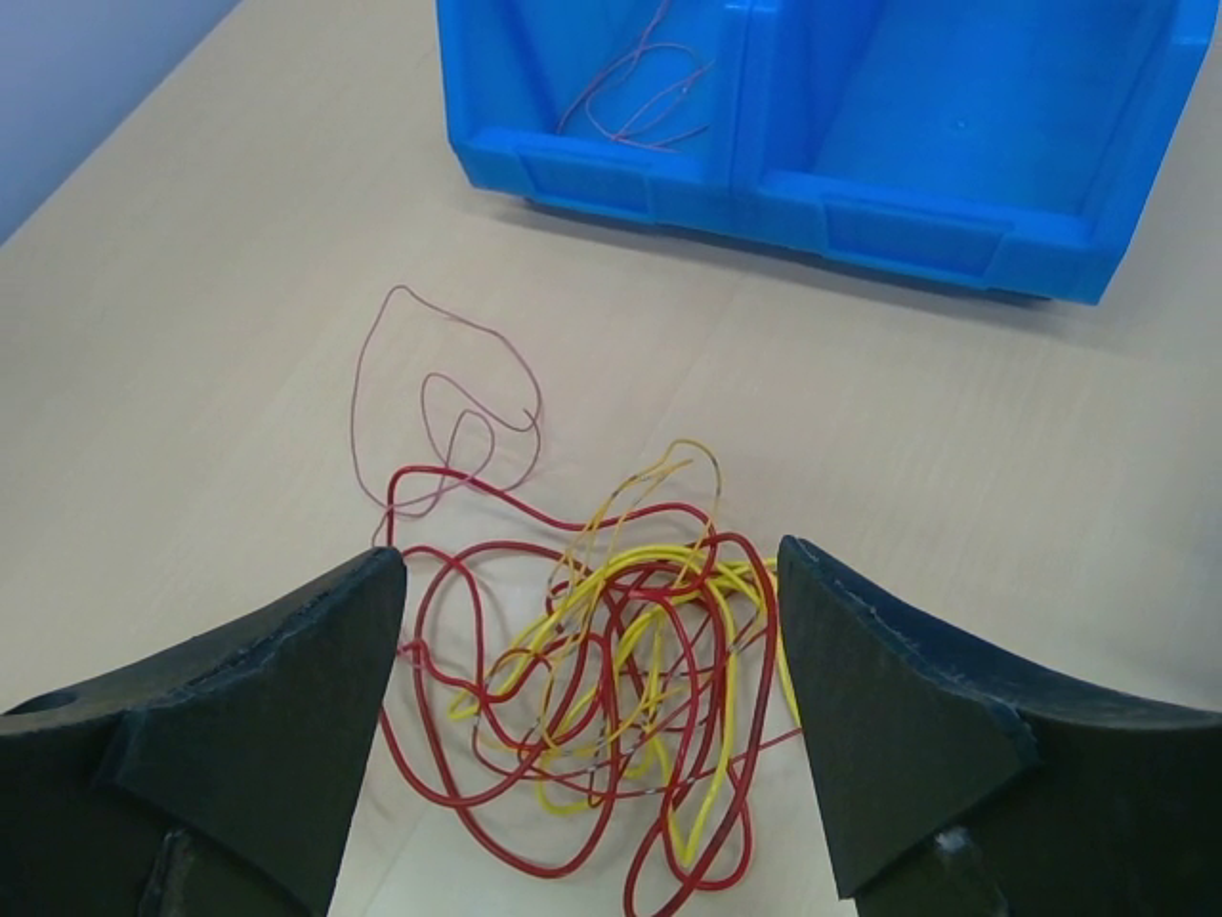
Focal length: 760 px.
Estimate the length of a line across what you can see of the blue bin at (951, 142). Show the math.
Actual size ≈ 29.7 cm
Edge pixels: (457, 151), (1163, 151)
Size in the image = 1163 - 457 = 706 px
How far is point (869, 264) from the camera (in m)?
0.330
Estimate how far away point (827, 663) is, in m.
0.115
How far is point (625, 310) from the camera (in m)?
0.375
